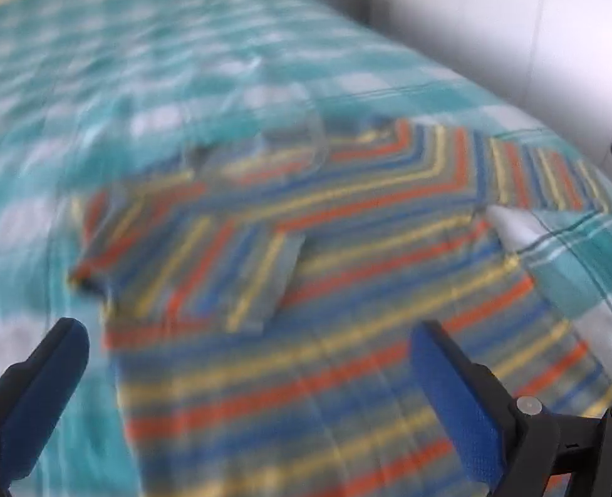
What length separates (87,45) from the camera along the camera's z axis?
0.87 meters

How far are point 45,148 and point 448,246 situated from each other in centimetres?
54.3

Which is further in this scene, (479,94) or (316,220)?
(479,94)

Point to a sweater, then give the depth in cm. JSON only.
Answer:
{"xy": [314, 362], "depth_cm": 26.5}

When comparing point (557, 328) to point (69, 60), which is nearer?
point (557, 328)

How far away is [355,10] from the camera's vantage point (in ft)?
4.77

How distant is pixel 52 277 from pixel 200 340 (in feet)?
0.54

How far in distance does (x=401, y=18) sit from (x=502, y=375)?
182.1cm

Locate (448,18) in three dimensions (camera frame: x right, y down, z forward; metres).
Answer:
(0.632, -0.924, 1.328)

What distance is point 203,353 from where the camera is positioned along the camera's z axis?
0.27m

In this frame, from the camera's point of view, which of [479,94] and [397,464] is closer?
[397,464]

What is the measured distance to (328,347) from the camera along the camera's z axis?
0.27 meters

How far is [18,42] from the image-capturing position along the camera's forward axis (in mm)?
892

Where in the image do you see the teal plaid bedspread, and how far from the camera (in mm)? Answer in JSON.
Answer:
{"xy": [2, 148], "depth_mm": 463}

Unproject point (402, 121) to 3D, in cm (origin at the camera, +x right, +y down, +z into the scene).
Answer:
(13.1, -16.3, 48.1)

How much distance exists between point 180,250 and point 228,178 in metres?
0.11

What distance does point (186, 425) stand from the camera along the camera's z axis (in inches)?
8.86

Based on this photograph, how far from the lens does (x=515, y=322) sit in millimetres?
284

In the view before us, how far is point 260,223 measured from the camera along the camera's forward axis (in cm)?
36.2
